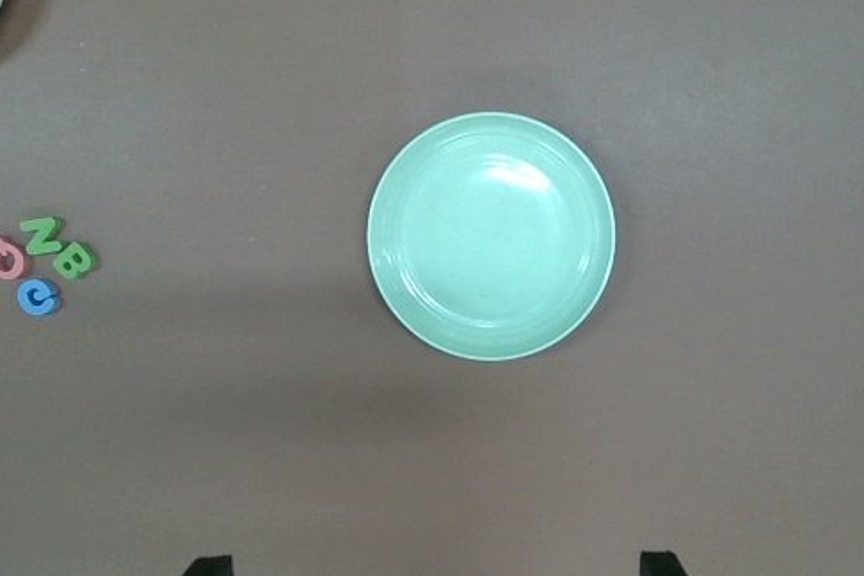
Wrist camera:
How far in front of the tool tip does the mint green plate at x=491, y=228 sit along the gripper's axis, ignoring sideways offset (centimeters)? 41.8
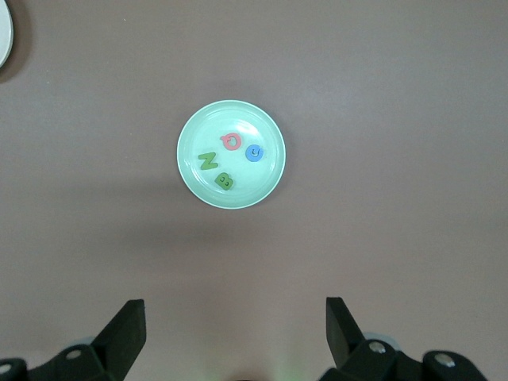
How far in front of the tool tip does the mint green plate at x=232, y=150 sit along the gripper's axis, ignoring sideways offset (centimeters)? 42.8
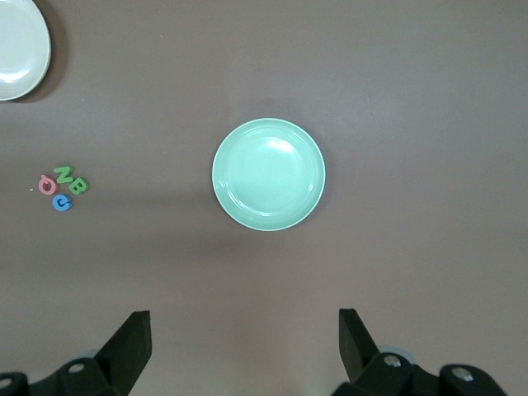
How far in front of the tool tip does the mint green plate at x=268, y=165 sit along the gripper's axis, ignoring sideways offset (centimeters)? 42.5
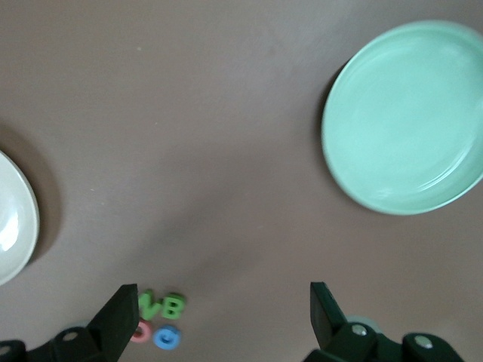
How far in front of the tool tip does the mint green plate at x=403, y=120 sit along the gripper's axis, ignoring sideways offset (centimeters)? 17.6
